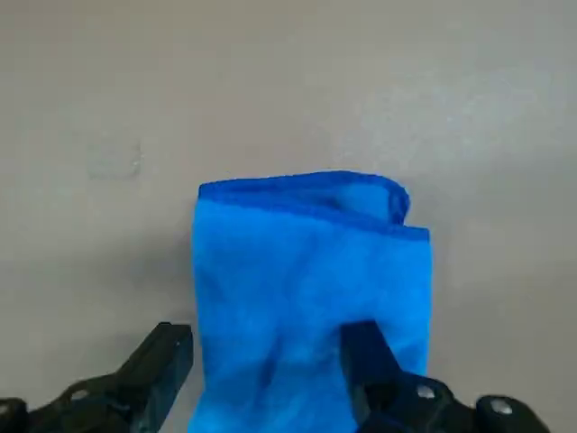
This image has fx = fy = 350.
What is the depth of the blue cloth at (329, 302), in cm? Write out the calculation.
Real size ≈ 9.8 cm
Edges: (196, 300), (430, 305)
Apparent size = √((430 − 196)² + (305 − 300)²) = 234 px
Depth = focal length × real size / apparent size = 350 × 9.8 / 234 = 14.7 cm
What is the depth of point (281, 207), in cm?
14.1
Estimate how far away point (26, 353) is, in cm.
19.6
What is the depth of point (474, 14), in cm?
16.9
